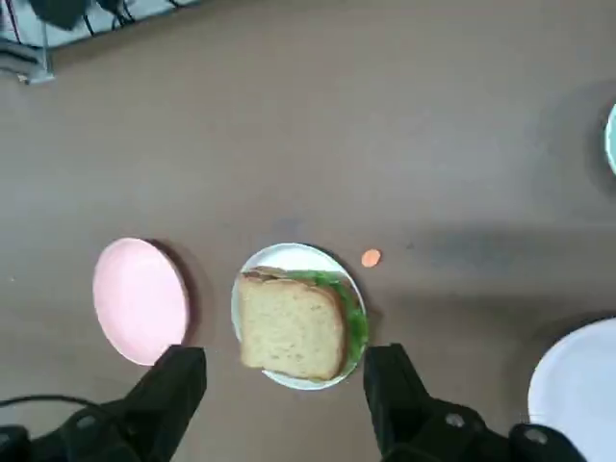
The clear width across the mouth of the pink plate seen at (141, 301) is 0.18 metres.
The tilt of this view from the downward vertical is 26°.
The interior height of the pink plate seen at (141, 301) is 0.02 metres.
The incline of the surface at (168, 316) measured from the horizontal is 4°.
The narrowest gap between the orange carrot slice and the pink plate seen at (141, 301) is 0.26 metres.
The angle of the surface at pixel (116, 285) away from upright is 71°.
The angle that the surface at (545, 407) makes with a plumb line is 64°.
